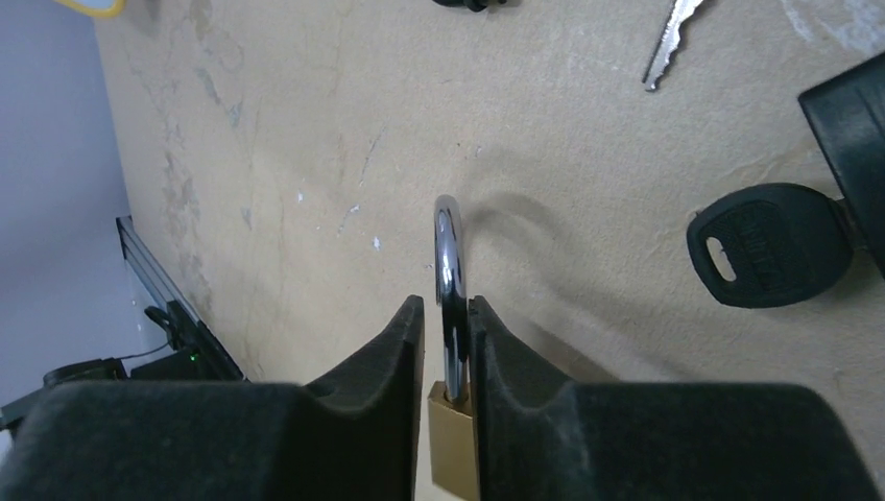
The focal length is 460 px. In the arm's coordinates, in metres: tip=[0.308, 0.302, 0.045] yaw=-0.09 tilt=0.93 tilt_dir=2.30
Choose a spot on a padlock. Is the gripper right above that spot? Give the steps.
Padlock: pixel (450, 411)
Where the gripper would land: (507, 278)
Gap right in the picture ≈ 0.011 m (measured in the arm's xy plane; from this camera angle, the point appears left of the landing spot)
Gap up in the picture ≈ -0.032 m
Picture right, in the arm's axes = (cos(yaw), sin(yaw)) = (cos(-0.09), sin(-0.09)) = (0.996, -0.090)
Picture up, in the arm's axes = (-sin(yaw), cos(yaw)) = (0.090, 0.996)
Move = gap right × picture right + gap up × picture up = 0.011 × (0.996, -0.090) + (-0.032) × (0.090, 0.996) = (0.008, -0.033) m
New position = tip + move = (0.308, 0.302) + (0.008, -0.033) = (0.316, 0.269) m
Length of the move = √(0.008² + (-0.033)²) = 0.034 m
Lined up (within 0.02 m)? 0.034 ≥ 0.02, so no
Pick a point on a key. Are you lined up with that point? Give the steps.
Key: pixel (772, 224)
Where the gripper would land: (507, 278)
Gap right in the picture ≈ 0.082 m
Gap up in the picture ≈ 0.039 m
Picture right, in the arm's axes = (cos(yaw), sin(yaw)) = (cos(-0.09), sin(-0.09)) = (0.996, -0.090)
Picture up, in the arm's axes = (-sin(yaw), cos(yaw)) = (0.090, 0.996)
Move = gap right × picture right + gap up × picture up = 0.082 × (0.996, -0.090) + 0.039 × (0.090, 0.996) = (0.085, 0.031) m
New position = tip + move = (0.308, 0.302) + (0.085, 0.031) = (0.393, 0.333) m
Length of the move = √(0.085² + 0.031²) = 0.090 m
Lined up (within 0.02 m)? 0.090 ≥ 0.02, so no
